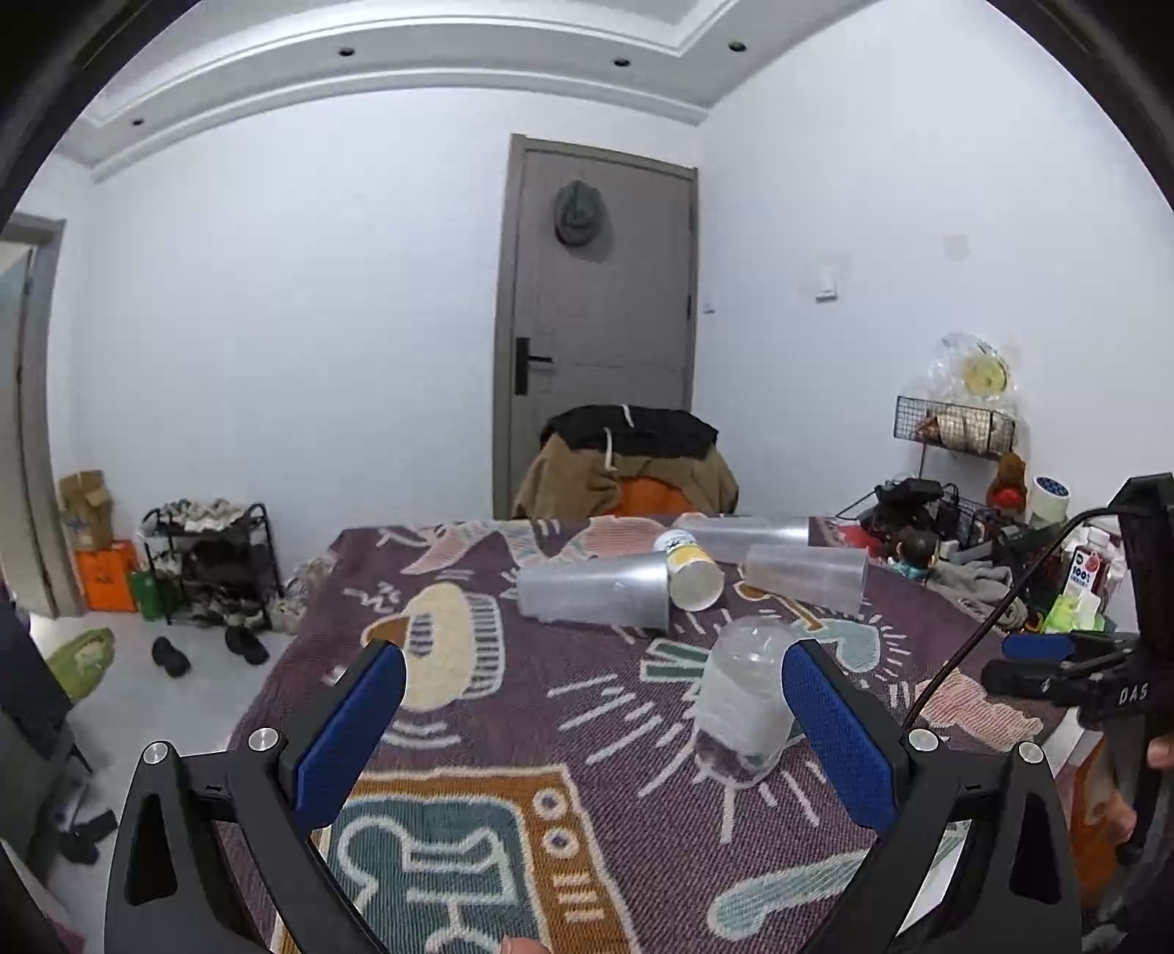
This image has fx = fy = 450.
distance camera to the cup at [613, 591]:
16.9 inches
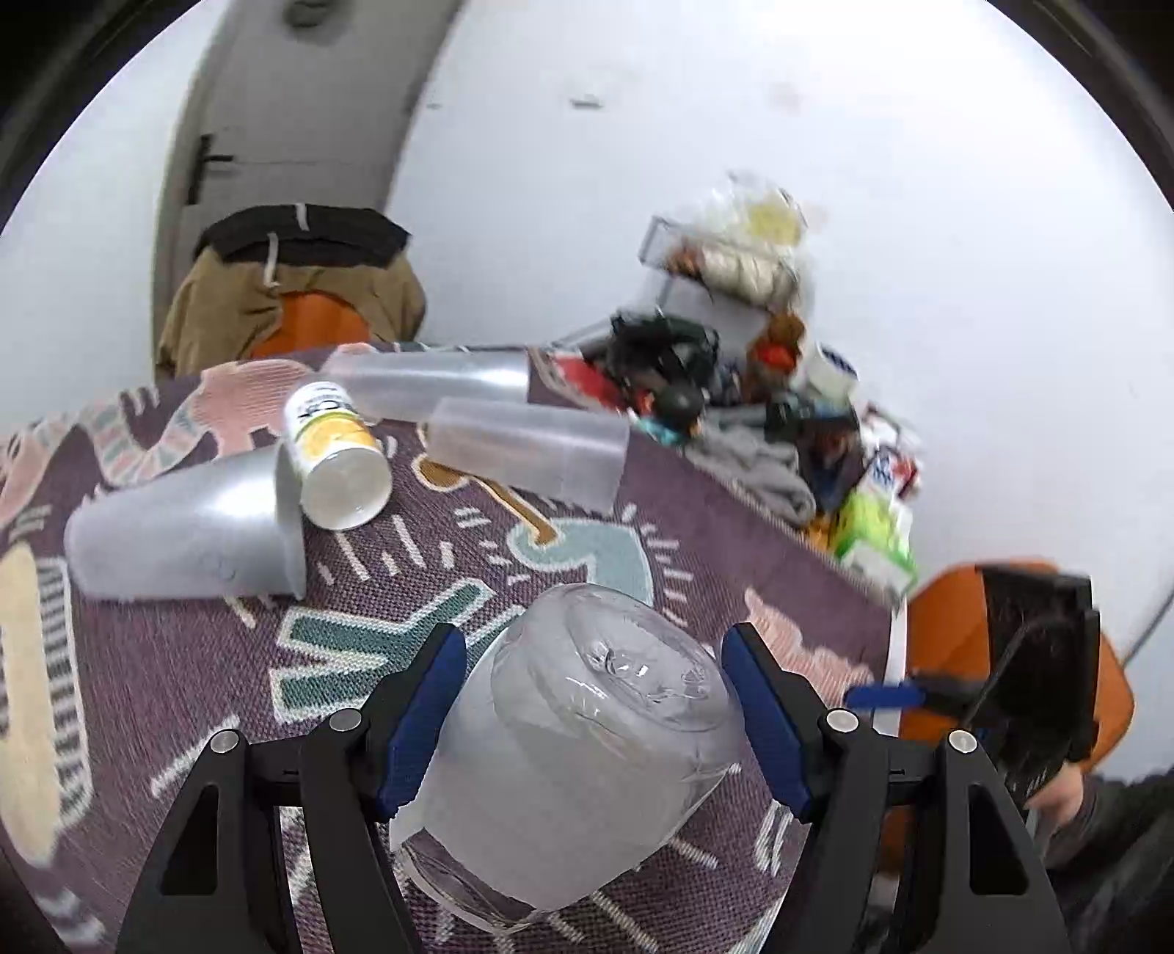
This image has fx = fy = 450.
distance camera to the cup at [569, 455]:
13.1 inches
